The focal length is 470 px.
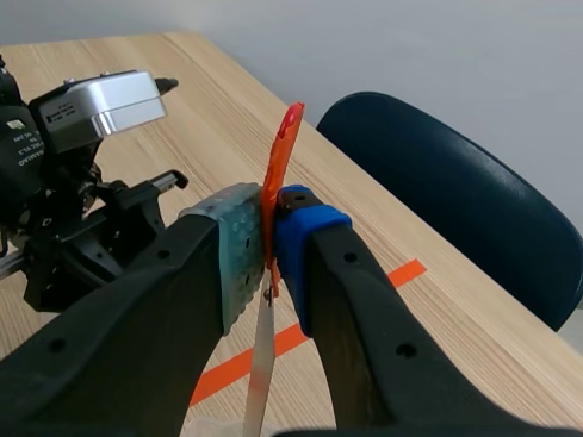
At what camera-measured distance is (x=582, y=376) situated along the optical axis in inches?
18.16

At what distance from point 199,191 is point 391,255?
24.2cm

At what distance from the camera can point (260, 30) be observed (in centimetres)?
88.6

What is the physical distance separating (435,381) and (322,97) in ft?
3.148

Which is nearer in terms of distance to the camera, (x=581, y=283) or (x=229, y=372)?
(x=229, y=372)

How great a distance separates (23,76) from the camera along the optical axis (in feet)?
2.244

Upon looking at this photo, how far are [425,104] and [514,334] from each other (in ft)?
2.043

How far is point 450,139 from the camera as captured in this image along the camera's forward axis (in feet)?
2.064

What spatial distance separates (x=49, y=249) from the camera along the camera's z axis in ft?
0.761

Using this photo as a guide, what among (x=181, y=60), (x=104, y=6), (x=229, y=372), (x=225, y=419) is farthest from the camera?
(x=104, y=6)

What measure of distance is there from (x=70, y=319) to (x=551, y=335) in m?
0.539

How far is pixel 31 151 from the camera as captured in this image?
0.239 meters

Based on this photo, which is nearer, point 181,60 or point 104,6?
point 181,60

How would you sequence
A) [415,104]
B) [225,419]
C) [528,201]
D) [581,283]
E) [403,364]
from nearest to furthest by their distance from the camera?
1. [403,364]
2. [225,419]
3. [581,283]
4. [528,201]
5. [415,104]

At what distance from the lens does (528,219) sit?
551 millimetres

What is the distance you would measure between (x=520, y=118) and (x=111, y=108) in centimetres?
100.6

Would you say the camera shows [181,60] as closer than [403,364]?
No

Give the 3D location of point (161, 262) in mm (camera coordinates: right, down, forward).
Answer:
(-23, 8, 86)

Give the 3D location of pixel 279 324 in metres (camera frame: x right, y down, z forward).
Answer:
(-0.011, 0.100, 0.450)

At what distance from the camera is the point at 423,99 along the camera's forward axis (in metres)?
0.979

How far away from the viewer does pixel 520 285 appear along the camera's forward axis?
546mm

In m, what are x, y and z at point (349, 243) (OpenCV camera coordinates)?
(0.012, 0.005, 0.095)

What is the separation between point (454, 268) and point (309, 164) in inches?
9.29
